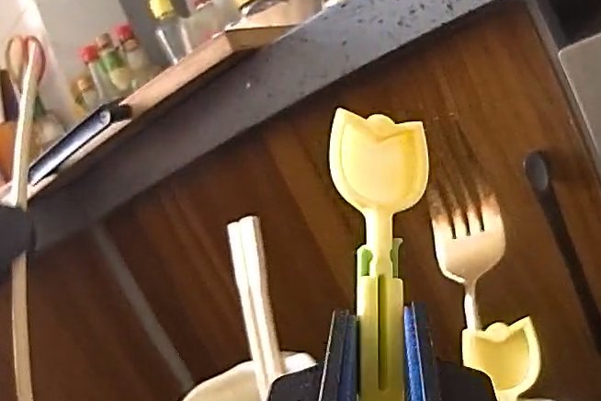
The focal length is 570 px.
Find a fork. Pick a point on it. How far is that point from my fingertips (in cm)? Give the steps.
Where the fingertips would meet: at (387, 343), depth ≈ 12.9 cm
Fork: at (466, 216), depth ≈ 21.5 cm
Forward = object depth - fingertip depth = 21.5 - 12.9 = 8.6 cm
Right of the fingertips ≈ 3.1 cm
Down from the fingertips ≈ -2.5 cm
Total distance = √(forward² + right² + down²) = √(8.6² + 3.1² + (-2.5)²) = 9.5 cm
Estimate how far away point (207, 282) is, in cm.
51.2
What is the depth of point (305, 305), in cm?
46.9
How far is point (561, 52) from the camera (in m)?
0.321
